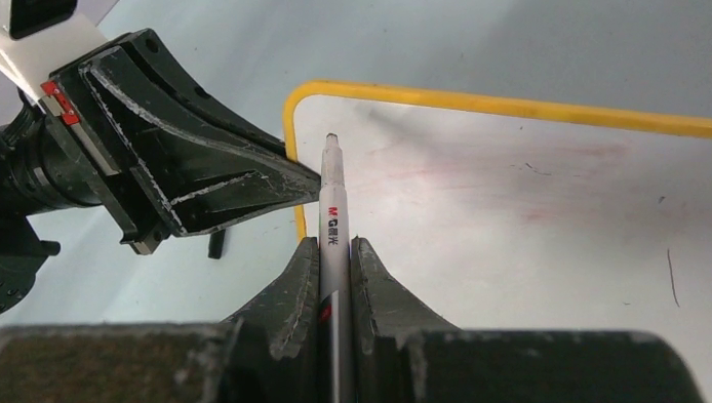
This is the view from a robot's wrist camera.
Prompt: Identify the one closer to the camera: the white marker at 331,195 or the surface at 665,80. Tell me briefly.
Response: Pretty sure it's the white marker at 331,195.

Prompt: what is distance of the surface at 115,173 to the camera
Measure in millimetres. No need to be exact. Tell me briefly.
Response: Depth: 202 mm.

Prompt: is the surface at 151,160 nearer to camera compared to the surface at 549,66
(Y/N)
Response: Y

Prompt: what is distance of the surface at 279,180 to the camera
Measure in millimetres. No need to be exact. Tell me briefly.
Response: 216 mm.

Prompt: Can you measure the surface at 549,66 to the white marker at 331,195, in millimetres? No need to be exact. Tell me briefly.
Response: Somewhere around 289 mm.

